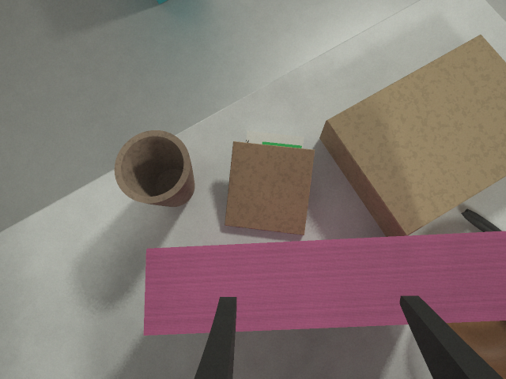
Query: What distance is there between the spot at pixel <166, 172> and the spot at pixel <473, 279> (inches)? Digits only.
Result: 9.6
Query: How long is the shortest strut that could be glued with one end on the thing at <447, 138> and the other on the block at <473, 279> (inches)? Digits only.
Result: 0.3
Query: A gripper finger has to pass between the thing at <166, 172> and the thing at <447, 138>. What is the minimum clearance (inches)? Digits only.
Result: 4.5
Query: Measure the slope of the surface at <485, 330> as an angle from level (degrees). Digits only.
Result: 0
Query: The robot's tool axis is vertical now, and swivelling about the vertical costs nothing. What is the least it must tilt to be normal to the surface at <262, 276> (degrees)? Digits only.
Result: 0
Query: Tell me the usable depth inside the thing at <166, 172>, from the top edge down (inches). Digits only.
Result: 2.2
